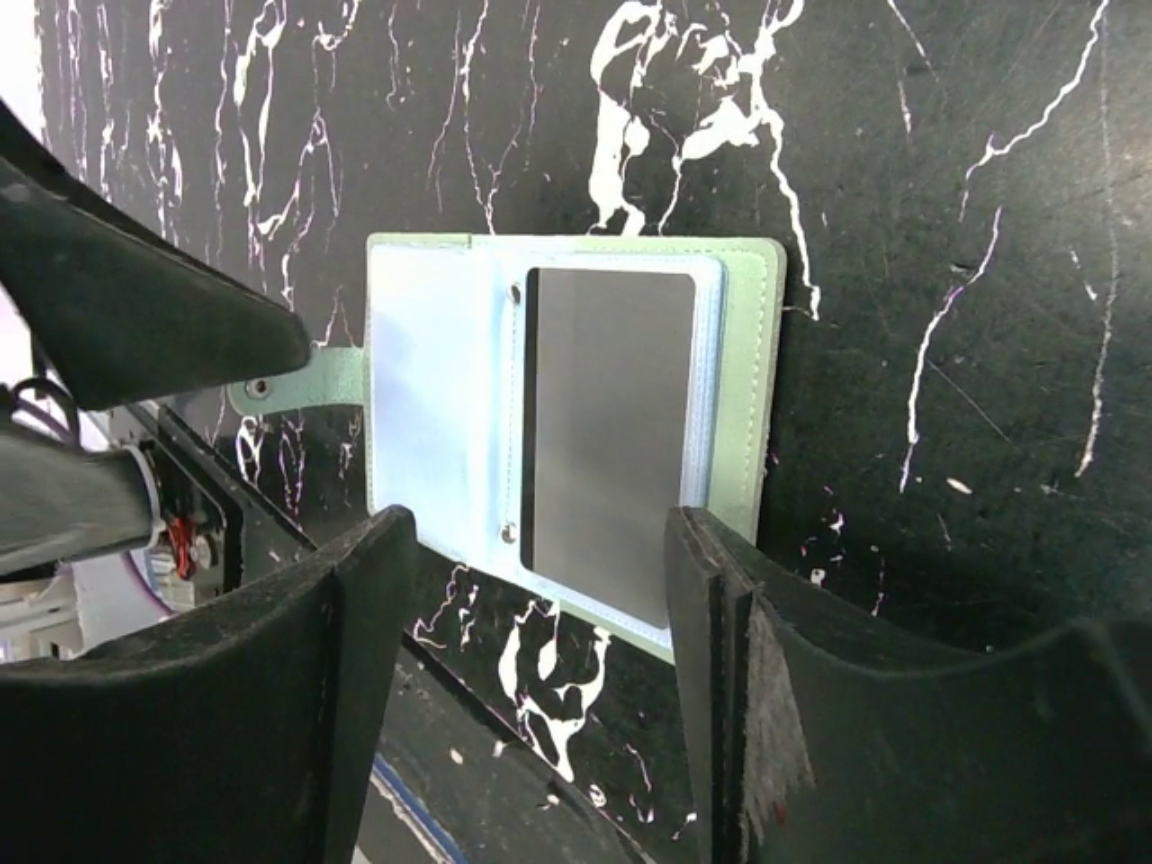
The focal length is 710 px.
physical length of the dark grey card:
84 mm
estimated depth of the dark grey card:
173 mm
